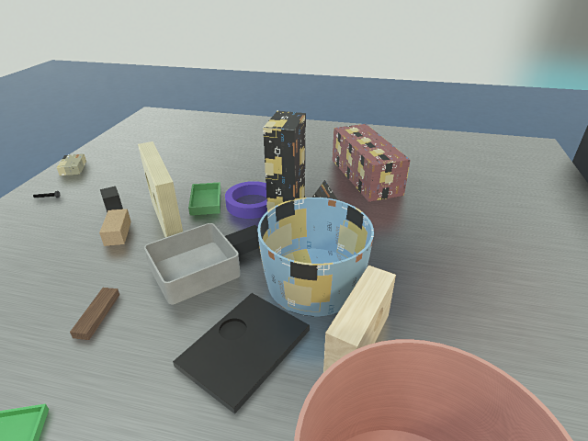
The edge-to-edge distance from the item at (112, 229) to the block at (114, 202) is 4.4 centimeters.
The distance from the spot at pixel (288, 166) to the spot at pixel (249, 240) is 13.8 centimeters.
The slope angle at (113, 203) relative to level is 90°.
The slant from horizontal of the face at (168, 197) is 90°.
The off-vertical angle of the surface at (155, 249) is 0°.
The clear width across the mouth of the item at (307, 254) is 15.7 centimeters.
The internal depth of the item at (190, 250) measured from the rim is 4.0 centimeters.
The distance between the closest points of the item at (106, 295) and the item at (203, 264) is 5.5 centimeters.
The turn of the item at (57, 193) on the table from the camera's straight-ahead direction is 81°.
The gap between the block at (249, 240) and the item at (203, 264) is 0.7 centimeters.
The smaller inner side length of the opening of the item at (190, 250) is 10.1 centimeters.
